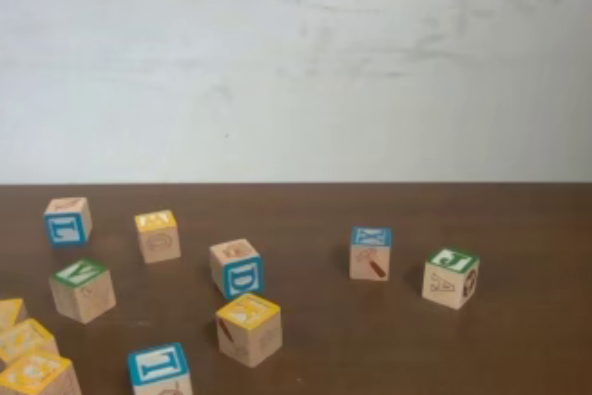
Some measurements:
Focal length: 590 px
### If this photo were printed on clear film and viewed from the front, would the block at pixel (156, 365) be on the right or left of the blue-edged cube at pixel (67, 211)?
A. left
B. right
B.

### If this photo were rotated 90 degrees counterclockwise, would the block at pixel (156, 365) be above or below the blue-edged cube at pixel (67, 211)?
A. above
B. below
A.

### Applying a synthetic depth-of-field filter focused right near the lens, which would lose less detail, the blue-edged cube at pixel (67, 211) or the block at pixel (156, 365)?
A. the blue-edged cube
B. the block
B.

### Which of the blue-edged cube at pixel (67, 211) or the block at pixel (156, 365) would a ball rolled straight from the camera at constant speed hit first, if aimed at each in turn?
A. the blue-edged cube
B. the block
B.

